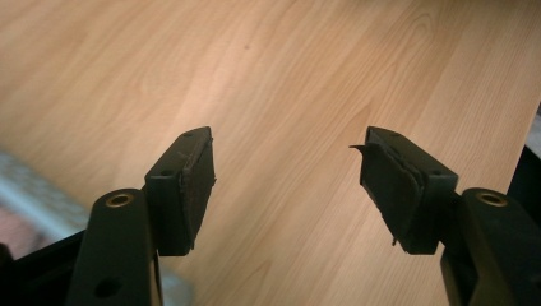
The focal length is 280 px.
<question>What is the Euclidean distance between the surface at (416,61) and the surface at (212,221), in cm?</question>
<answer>Roughly 21.6 centimeters.</answer>
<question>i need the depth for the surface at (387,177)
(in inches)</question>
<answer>Roughly 3.6 inches.</answer>
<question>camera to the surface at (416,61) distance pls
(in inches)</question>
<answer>Roughly 9.5 inches.</answer>
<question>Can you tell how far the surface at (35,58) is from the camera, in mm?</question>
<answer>Roughly 222 millimeters.</answer>
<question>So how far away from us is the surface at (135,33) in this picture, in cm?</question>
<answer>Roughly 23.5 centimeters.</answer>
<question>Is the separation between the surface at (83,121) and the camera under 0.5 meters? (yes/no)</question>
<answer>Yes.</answer>
